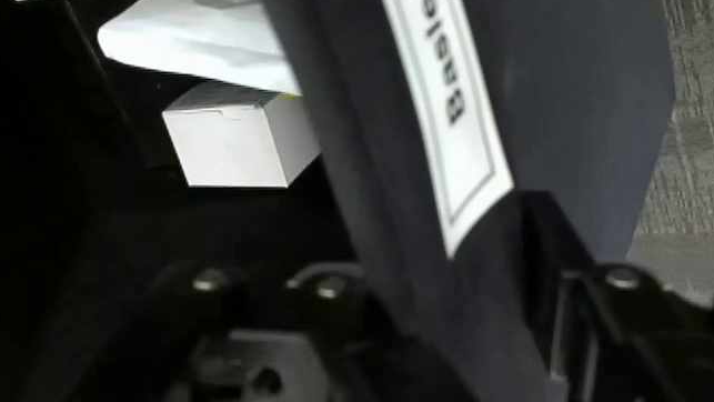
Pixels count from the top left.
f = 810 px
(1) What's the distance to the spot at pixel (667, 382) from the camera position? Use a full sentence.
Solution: From the lens, the spot at pixel (667, 382) is about 9.8 centimeters away.
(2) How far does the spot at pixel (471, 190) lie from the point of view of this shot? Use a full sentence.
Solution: Along the camera's viewing axis, the spot at pixel (471, 190) is 14.4 centimeters out.
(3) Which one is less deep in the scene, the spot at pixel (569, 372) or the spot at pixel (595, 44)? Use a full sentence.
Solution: Between the spot at pixel (595, 44) and the spot at pixel (569, 372), the nearer to the camera turns out to be the spot at pixel (569, 372).
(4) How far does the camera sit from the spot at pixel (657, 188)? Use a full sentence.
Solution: The camera depth at the spot at pixel (657, 188) is 150.5 centimeters.
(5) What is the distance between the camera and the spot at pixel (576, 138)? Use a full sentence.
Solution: The camera is separated from the spot at pixel (576, 138) by 20.6 centimeters.
